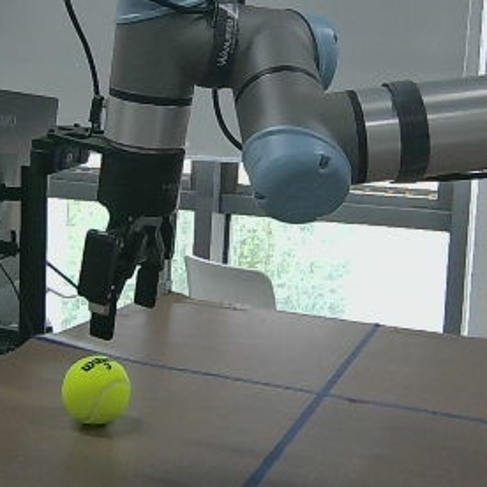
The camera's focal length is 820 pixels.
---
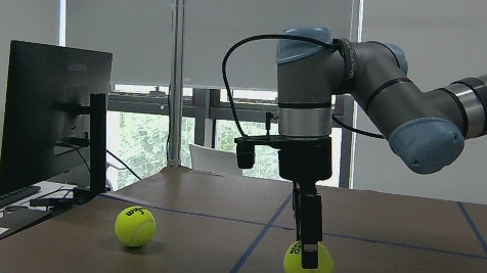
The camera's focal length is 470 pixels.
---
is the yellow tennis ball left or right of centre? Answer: left
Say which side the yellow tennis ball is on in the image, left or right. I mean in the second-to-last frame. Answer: left
